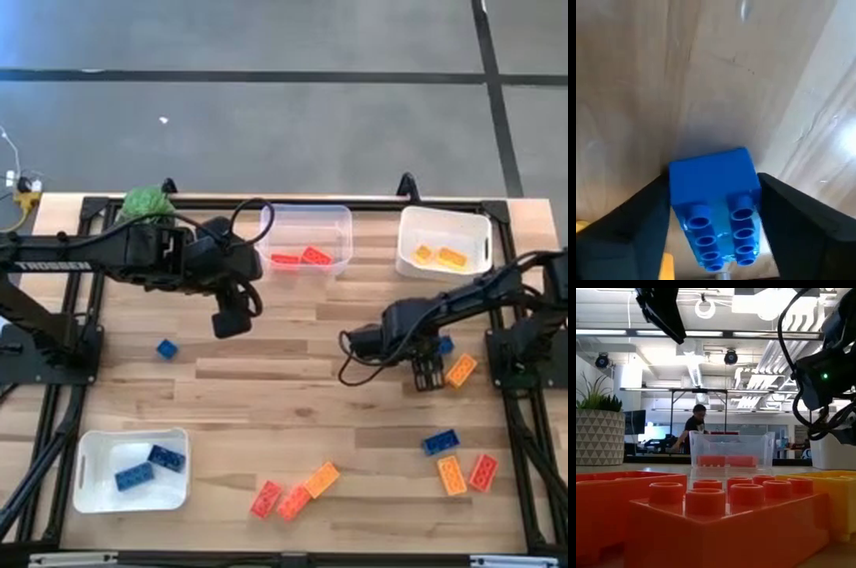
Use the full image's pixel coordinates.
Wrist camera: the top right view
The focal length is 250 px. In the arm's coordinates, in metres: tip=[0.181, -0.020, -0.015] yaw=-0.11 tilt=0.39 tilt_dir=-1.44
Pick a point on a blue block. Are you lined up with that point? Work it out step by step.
Blue block: pixel (715, 194)
Spot straight below the gripper: (715, 182)
Gap right in the picture ≈ -0.005 m
Gap up in the picture ≈ 0.016 m (as if seen from straight overhead; perspective puts the point's pixel below the landing spot)
Picture right, in the arm's axes = (cos(yaw), sin(yaw)) = (cos(-0.11), sin(-0.11)) = (0.994, -0.110)
Picture up, in the arm's axes = (-sin(yaw), cos(yaw)) = (0.110, 0.994)
Move = gap right · picture right + gap up · picture up = -0.005 · (0.994, -0.110) + 0.016 · (0.110, 0.994) = (-0.003, 0.016) m
Target = tip + move = (0.181, -0.020) + (-0.003, 0.016) = (0.178, -0.004) m
Distance to move = √((-0.003)² + 0.016²) = 0.016 m
Lined up (within 0.02 m)? 0.016 < 0.02, so yes
